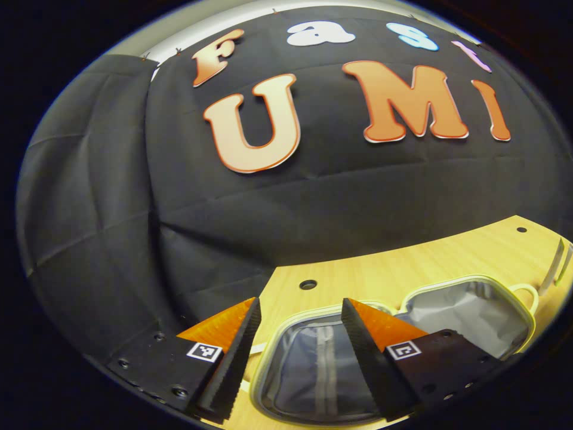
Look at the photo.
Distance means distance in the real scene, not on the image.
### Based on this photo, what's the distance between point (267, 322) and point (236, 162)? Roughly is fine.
Just about 53 cm.

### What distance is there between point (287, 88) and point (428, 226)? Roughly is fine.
Close to 67 cm.

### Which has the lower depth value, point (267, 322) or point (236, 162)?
Point (267, 322) is nearer the lens.

